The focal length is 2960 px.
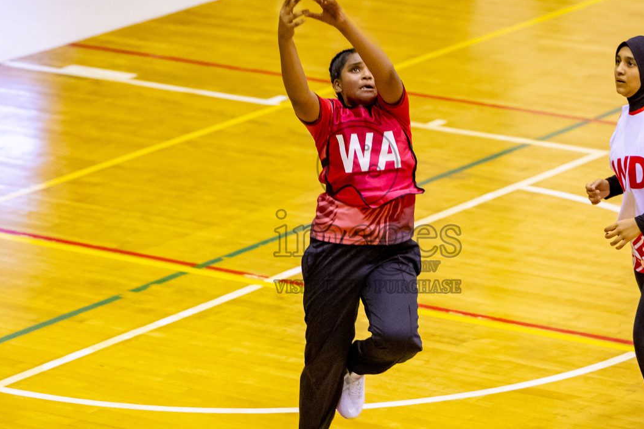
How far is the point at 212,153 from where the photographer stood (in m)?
23.5

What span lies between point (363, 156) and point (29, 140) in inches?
471

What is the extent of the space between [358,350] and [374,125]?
1.02 meters

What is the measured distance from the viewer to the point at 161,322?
57.1 feet

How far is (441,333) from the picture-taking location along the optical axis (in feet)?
56.1

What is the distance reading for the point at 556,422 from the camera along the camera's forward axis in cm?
1488

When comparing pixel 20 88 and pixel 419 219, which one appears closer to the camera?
pixel 419 219

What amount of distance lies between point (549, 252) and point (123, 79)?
8599mm

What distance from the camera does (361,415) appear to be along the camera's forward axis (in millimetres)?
15066

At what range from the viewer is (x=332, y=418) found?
12872 millimetres

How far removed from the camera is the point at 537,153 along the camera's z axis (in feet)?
77.4

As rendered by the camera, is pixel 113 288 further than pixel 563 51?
No

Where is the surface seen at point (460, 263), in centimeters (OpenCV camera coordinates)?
(90, 32, 1922)

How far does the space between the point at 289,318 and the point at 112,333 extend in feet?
3.69

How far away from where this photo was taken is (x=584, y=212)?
21.1m

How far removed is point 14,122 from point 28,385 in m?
9.42

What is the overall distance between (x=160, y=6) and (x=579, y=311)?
15.7 metres

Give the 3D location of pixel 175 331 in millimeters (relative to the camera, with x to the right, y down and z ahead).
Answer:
(-852, 677, 17159)

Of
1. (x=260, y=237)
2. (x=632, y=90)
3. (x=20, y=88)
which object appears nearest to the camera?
(x=632, y=90)

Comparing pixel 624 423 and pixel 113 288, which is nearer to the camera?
pixel 624 423

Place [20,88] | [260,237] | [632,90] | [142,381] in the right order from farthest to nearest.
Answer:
[20,88]
[260,237]
[142,381]
[632,90]

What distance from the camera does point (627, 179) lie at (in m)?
13.5

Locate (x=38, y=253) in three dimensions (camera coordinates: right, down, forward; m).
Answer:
(-1.87, 0.26, 19.55)
